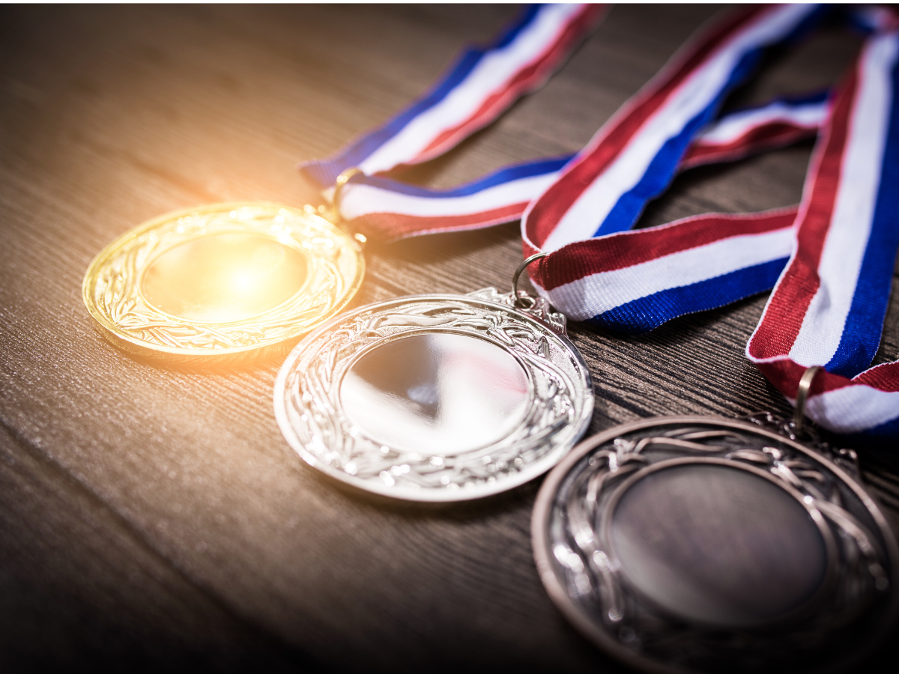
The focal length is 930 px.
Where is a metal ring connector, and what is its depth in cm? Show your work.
Position in the image: (803, 396)
Opposite edges: (796, 436), (812, 367)
Span in the image = √((812 − 796)² + (436 − 367)²) = 71 px
True span ≈ 1.4 cm
Depth = focal length × true span / span in the image = 930 × 1.4 / 71 = 18.3 cm
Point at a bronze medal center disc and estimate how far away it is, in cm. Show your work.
Position in the image: (718, 545)
Opposite edges: (612, 517), (824, 574)
Span in the image = √((824 − 612)² + (574 − 517)²) = 220 px
True span ≈ 3.9 cm
Depth = focal length × true span / span in the image = 930 × 3.9 / 220 = 16.5 cm
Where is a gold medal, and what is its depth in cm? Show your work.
Position in the image: (222, 283)
Opposite edges: (85, 302), (362, 261)
Span in the image = √((362 − 85)² + (302 − 261)²) = 280 px
True span ≈ 6.6 cm
Depth = focal length × true span / span in the image = 930 × 6.6 / 280 = 21.9 cm
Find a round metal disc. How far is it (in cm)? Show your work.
Position in the image: (433, 396)
Opposite edges: (274, 399), (589, 396)
Span in the image = √((589 − 274)² + (399 − 396)²) = 315 px
True span ≈ 6.4 cm
Depth = focal length × true span / span in the image = 930 × 6.4 / 315 = 18.9 cm
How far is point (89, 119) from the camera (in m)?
0.292
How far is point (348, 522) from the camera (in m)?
0.174
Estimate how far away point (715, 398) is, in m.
0.196
